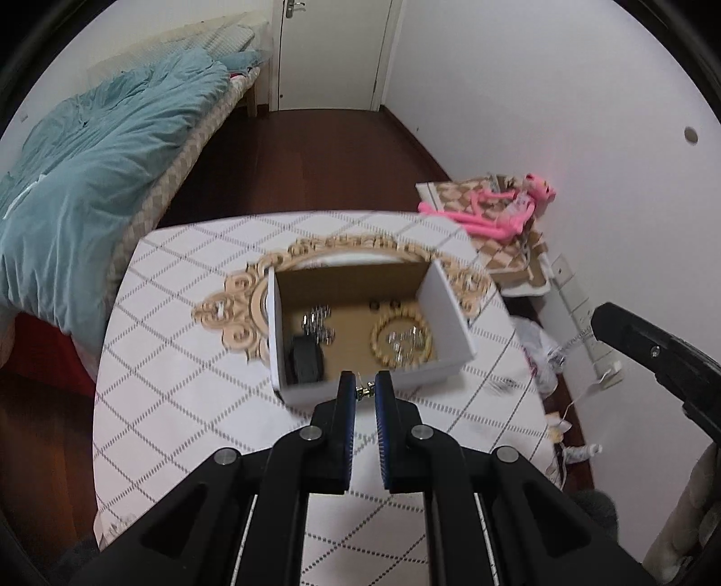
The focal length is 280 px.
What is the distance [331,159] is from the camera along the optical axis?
4.512ft

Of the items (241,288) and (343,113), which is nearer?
(241,288)

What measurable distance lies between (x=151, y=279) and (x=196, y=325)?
122mm

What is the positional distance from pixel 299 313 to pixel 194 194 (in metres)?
1.203

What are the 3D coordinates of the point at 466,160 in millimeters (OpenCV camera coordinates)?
(493, -694, 1119)

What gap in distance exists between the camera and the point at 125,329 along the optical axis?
26.2 centimetres

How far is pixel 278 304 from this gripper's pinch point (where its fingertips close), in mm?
169

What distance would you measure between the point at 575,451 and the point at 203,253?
1.065 m

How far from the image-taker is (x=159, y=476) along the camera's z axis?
18.6cm

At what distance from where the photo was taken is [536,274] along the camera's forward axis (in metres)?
0.763

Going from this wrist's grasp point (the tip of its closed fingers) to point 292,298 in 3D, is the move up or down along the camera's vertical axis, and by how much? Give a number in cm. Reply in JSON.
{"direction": "up", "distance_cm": 4.4}

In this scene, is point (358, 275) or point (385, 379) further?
point (358, 275)

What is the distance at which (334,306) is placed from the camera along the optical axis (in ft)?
1.071

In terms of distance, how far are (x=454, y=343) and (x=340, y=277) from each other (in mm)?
138

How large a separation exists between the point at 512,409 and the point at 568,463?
0.690 m

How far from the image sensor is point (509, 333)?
1.134ft

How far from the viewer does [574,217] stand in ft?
2.066

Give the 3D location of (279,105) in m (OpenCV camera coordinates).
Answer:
(-0.679, -1.645, 1.752)

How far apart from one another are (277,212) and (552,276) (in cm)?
106.8

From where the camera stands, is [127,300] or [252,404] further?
[127,300]

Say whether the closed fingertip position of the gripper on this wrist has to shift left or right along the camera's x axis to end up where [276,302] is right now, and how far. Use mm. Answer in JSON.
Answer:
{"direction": "left", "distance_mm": 81}

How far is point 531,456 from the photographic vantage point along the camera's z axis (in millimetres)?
253

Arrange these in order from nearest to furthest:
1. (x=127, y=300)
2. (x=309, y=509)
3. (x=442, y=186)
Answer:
(x=309, y=509) < (x=127, y=300) < (x=442, y=186)

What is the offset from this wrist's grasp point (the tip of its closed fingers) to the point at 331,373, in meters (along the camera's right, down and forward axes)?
(-0.032, 0.036, 0.153)

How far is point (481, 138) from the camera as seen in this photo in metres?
0.967

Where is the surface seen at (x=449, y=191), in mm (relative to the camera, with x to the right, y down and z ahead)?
(316, -415, 905)

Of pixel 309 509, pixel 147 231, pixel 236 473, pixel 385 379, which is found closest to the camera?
pixel 236 473
